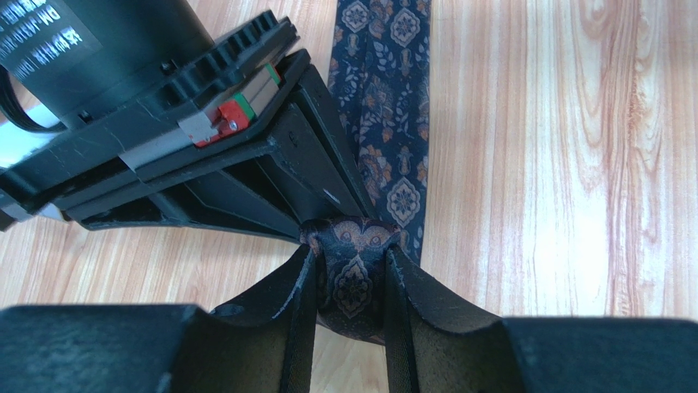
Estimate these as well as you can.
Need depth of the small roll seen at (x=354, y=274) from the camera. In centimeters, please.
About 13 cm from the camera.

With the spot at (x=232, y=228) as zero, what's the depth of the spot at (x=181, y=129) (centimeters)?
Something like -4 cm.

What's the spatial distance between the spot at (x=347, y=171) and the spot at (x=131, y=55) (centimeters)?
About 8 cm, straight-line.

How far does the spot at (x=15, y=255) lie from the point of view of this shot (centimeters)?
Depth: 21 cm.

